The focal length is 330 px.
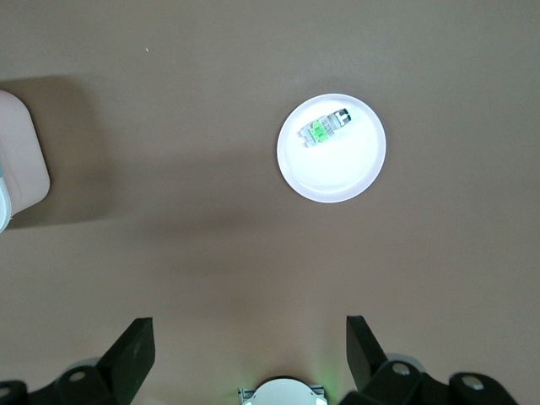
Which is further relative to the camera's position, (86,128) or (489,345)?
(489,345)

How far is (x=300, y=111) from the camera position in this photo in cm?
54.2

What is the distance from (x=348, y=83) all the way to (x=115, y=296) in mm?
603

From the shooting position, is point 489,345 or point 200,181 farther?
point 489,345

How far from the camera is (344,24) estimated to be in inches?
20.24

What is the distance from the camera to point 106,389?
97 mm

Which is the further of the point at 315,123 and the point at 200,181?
the point at 200,181

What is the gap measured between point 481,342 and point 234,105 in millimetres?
690

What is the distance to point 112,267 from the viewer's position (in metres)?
0.642

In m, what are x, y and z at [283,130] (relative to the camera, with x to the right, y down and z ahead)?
(0.020, -0.123, 0.549)

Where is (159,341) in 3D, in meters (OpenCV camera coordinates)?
(-0.238, 0.292, 0.689)

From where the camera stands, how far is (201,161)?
580 mm

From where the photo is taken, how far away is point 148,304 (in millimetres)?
663

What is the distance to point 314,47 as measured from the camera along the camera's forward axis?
524 millimetres

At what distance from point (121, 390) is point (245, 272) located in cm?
52.6

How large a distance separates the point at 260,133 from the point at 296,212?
0.156 m

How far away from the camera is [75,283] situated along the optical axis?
2.145ft

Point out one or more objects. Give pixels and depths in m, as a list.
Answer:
- box (22, 159): 0.516 m
- plate (337, 177): 0.580 m
